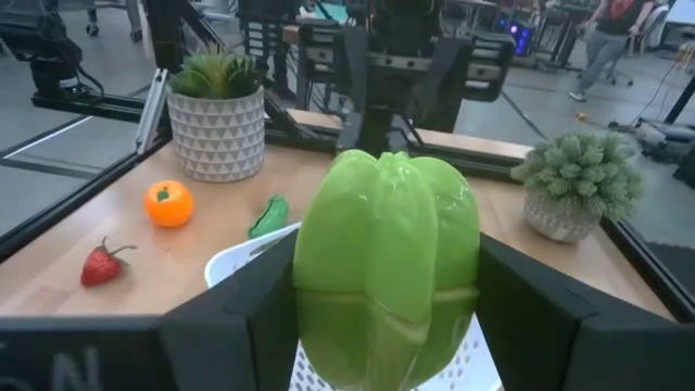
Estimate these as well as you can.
[INFO] the green pepper at (386,276)-to-spot at (124,212) depth gap: 36.1 centimetres
[INFO] sensor-to-spot at (559,58) distance: 447.6 centimetres
[INFO] more distant of the spot at (90,147) / the spot at (555,364): the spot at (90,147)
[INFO] nearer the camera, the spot at (552,79) or the spot at (314,152): the spot at (314,152)
[INFO] the spot at (79,76) z-depth: 68.2 centimetres
